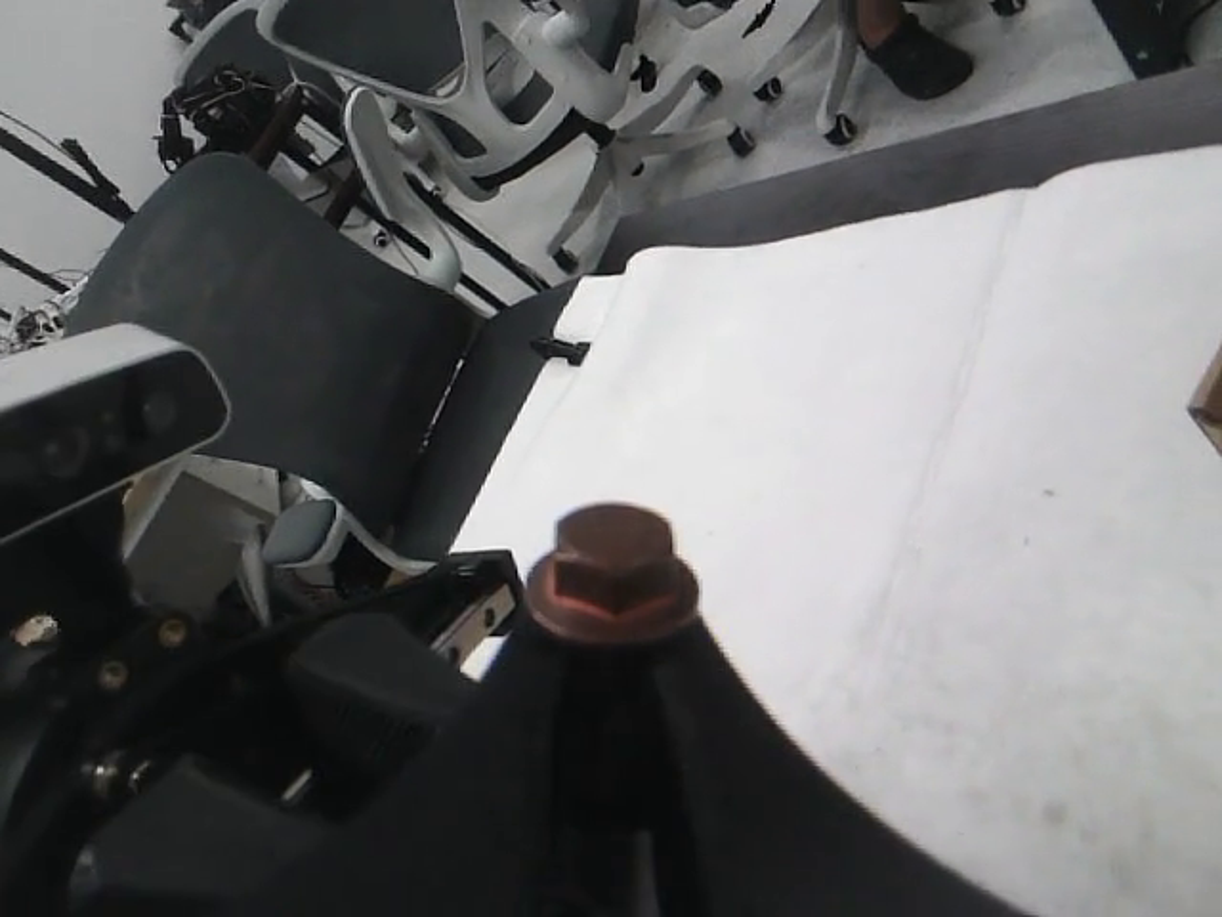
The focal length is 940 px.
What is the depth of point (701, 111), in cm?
244.3
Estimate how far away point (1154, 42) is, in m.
1.38
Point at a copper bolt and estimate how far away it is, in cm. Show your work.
Position in the image: (613, 583)
Edges: (531, 574), (692, 574)
Span in pixels = 692 - 531 = 161 px
Real span: about 1.8 cm
Distance = focal length * real span / span in pixels = 940 * 1.8 / 161 = 10.5 cm
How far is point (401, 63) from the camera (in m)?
2.01
